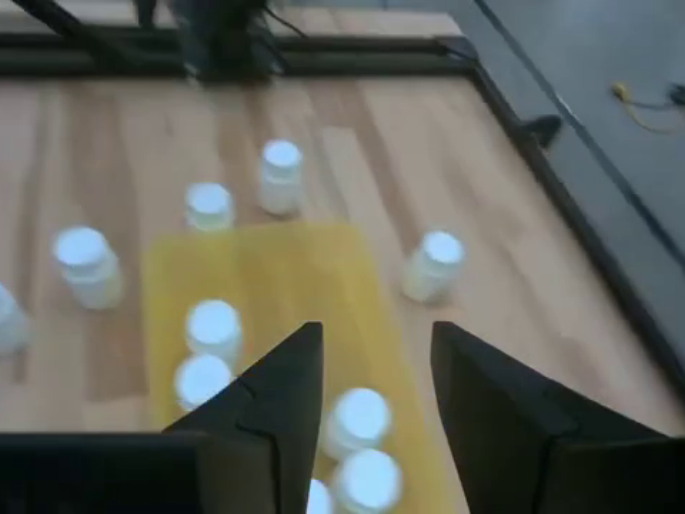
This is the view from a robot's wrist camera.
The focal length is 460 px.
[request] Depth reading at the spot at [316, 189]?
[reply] 20.8 inches
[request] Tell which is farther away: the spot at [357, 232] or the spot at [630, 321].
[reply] the spot at [630, 321]
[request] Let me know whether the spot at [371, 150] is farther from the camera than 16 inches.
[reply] yes
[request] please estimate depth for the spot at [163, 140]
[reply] 20.7 inches
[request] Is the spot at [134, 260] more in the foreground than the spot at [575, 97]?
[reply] yes
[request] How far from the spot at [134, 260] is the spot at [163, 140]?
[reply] 6.5 inches
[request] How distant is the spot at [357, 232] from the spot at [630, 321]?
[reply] 12.9 inches
